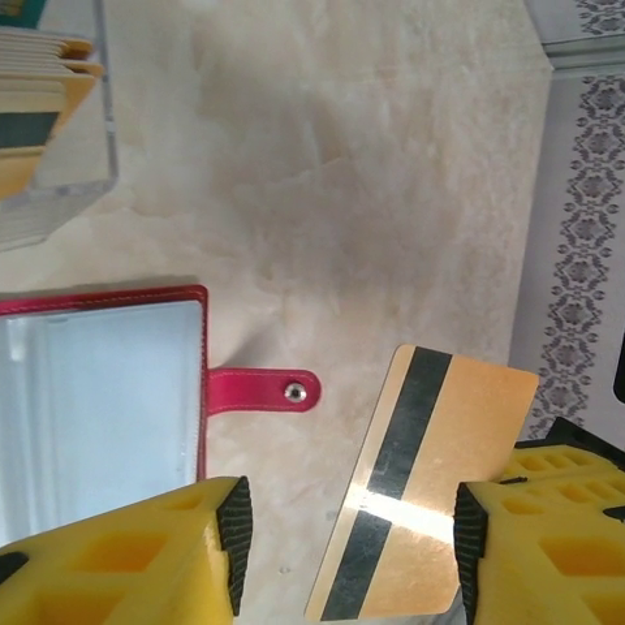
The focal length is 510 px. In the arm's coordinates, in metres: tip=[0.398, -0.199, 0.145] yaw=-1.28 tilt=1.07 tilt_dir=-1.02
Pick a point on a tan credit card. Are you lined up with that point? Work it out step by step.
Tan credit card: at (445, 423)
Spot straight below the gripper: (4, 383)
Error right in the image ≈ 0.060 m
Error up in the image ≈ -0.009 m
Image right, in the arm's axes = (cos(yaw), sin(yaw)) = (cos(-1.28), sin(-1.28)) = (0.287, -0.958)
Image up, in the arm's axes = (-sin(yaw), cos(yaw)) = (0.958, 0.287)
Move = error right × image right + error up × image up = 0.060 × (0.287, -0.958) + (-0.009) × (0.958, 0.287) = (0.009, -0.060) m
Goal = tip + move = (0.398, -0.199) + (0.009, -0.060) = (0.407, -0.259) m
Length of the move = √(0.009² + (-0.060)²) = 0.061 m
Lined up (within 0.02 m)? 0.061 ≥ 0.02, so no
